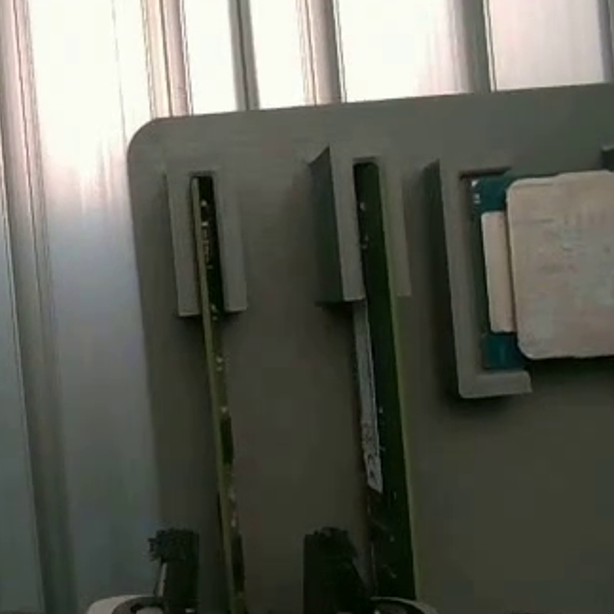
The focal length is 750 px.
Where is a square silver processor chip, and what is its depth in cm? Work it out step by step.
Location: (590, 249)
Opposite edges: (590, 171), (602, 354)
Size in the image = √((602 - 590)² + (354 - 171)²) = 183 px
Real size ≈ 4.3 cm
Distance = focal length × real size / size in the image = 750 × 4.3 / 183 = 17.6 cm
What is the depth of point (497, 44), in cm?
19.5
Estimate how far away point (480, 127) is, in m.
0.188
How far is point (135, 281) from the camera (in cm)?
19.1
